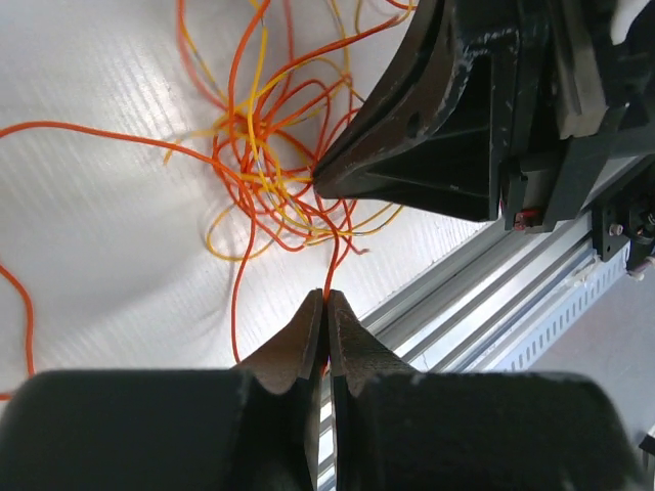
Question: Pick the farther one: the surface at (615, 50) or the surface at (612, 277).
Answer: the surface at (612, 277)

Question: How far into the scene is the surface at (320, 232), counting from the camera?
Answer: 21.1 cm

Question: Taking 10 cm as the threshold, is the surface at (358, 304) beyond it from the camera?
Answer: yep

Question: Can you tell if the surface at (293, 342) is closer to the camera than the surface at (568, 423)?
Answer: nope

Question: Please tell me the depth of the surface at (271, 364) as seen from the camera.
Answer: 8.0 cm

